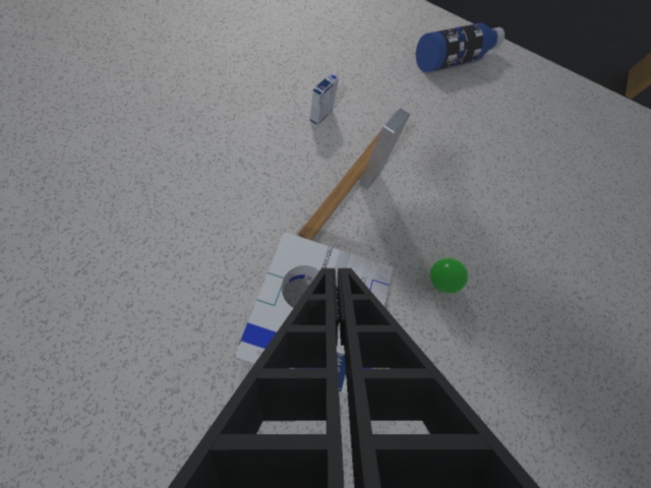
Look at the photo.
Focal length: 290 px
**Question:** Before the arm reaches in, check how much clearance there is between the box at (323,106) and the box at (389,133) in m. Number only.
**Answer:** 0.10

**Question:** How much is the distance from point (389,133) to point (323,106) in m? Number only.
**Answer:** 0.14

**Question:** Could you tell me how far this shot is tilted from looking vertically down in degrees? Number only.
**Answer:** 23

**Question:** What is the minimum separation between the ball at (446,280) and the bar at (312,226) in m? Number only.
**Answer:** 0.13

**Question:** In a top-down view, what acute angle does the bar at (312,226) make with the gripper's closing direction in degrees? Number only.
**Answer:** 56

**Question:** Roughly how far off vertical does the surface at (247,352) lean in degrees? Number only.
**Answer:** 90

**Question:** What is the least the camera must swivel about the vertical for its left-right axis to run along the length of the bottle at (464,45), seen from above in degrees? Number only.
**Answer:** 25

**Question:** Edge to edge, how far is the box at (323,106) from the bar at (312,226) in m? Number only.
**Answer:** 0.08

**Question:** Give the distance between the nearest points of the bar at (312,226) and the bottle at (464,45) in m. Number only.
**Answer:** 0.12

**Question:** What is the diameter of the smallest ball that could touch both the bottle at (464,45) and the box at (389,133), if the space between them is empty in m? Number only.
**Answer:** 0.21

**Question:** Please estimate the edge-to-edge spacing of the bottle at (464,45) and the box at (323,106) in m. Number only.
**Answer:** 0.18

